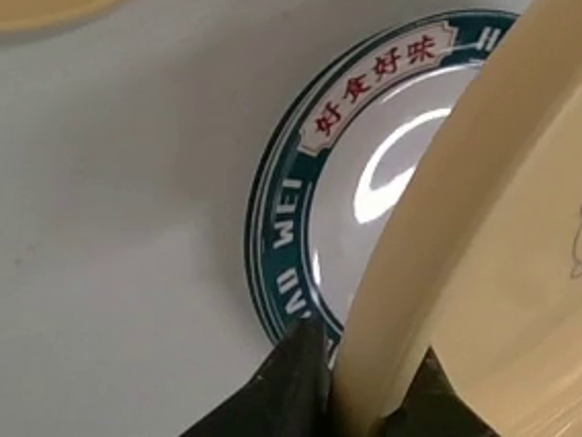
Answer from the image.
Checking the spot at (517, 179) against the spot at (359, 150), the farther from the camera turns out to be the spot at (359, 150).
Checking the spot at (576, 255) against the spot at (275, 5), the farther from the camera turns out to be the spot at (275, 5).
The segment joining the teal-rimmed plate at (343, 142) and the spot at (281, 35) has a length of 4.7 cm.
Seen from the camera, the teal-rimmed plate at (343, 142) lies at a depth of 32.0 cm.
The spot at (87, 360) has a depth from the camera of 33.0 cm.
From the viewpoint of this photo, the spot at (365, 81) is 30.9 cm away.
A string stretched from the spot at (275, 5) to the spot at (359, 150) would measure 6.6 cm.
